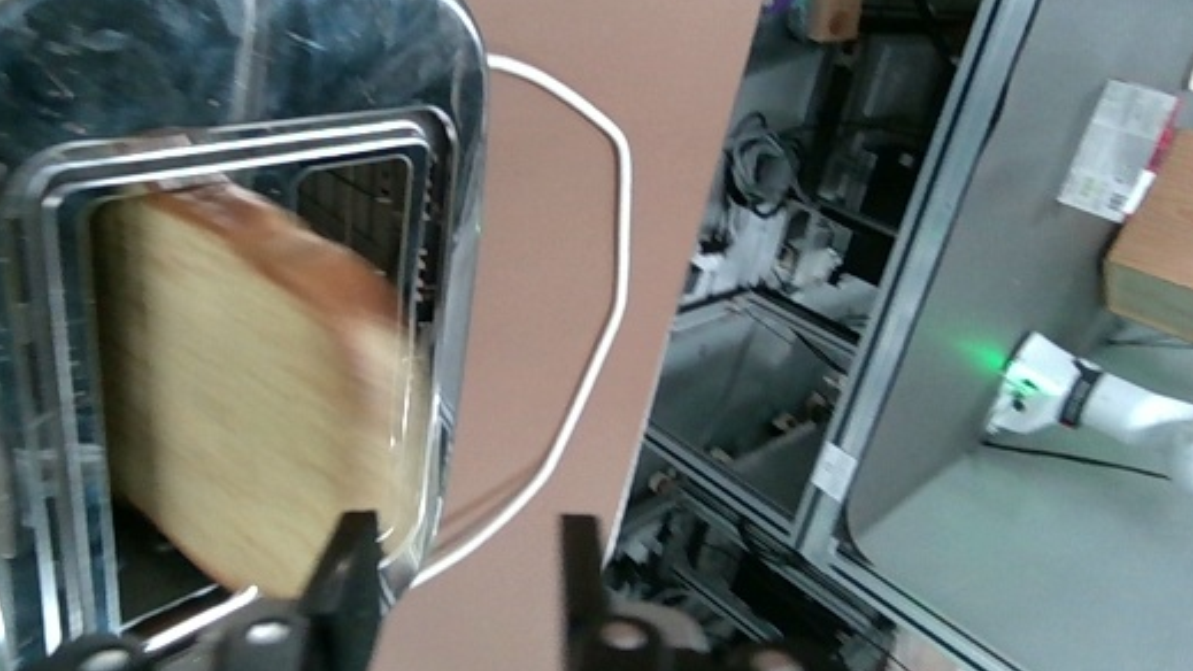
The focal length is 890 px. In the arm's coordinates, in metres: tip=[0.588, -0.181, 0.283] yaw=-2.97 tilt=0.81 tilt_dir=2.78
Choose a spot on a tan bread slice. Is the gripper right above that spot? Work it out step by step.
Tan bread slice: pixel (244, 375)
Going straight down, the gripper lands at: (408, 505)
Gap right in the picture ≈ -0.015 m
Gap up in the picture ≈ 0.023 m
Picture right, in the arm's axes = (cos(yaw), sin(yaw)) = (cos(-2.97), sin(-2.97)) = (-0.985, -0.171)
Picture up, in the arm's axes = (-sin(yaw), cos(yaw)) = (0.171, -0.985)
Move = gap right · picture right + gap up · picture up = -0.015 · (-0.985, -0.171) + 0.023 · (0.171, -0.985) = (0.019, -0.020) m
Goal = tip + move = (0.588, -0.181) + (0.019, -0.020) = (0.607, -0.201) m
Distance to move = √(0.019² + (-0.020)²) = 0.028 m
Lined up (within 0.02 m)? 0.028 ≥ 0.02, so no
